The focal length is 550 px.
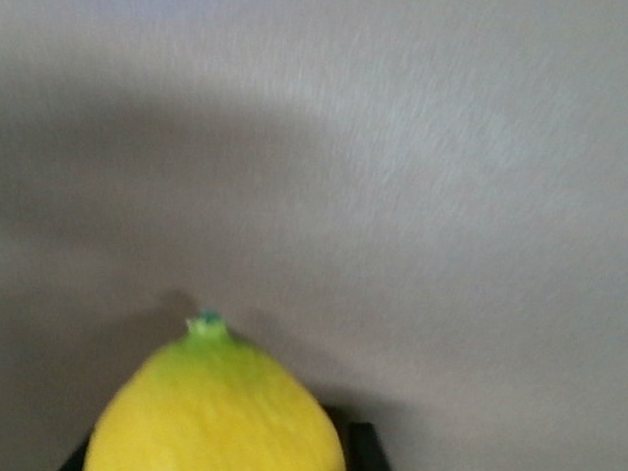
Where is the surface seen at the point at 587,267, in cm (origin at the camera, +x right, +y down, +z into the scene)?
(7.4, 0.9, 15.4)

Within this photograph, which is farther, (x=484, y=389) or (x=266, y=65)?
(x=484, y=389)

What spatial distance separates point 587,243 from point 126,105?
126 millimetres

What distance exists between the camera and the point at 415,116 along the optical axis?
0.140 meters

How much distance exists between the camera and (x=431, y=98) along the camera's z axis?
13.9cm

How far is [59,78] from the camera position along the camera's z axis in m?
0.126

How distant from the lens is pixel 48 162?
0.422ft

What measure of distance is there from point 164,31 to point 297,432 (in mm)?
96

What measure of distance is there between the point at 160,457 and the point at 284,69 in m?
0.091

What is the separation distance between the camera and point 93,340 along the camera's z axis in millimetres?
138

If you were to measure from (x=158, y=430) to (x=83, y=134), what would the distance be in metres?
0.072

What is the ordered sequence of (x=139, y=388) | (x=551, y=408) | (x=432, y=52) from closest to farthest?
(x=139, y=388) < (x=432, y=52) < (x=551, y=408)

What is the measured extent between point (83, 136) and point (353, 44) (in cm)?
6.9

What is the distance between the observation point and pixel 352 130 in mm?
138

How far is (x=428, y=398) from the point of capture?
6.07 inches

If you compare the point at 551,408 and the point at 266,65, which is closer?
the point at 266,65

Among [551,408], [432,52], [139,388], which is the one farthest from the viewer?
[551,408]

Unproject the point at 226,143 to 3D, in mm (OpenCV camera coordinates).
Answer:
(-22, -23, 134)

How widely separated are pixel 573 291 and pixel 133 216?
0.392 ft

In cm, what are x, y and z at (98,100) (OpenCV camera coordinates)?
(-5.2, -3.3, 12.8)

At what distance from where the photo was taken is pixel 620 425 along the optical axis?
0.539ft

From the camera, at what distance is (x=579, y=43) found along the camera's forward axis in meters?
0.142
